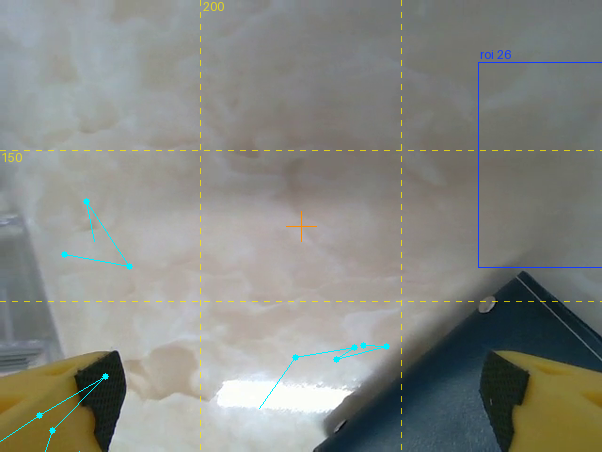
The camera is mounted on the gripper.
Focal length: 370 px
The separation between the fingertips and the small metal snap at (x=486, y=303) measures 3 in.
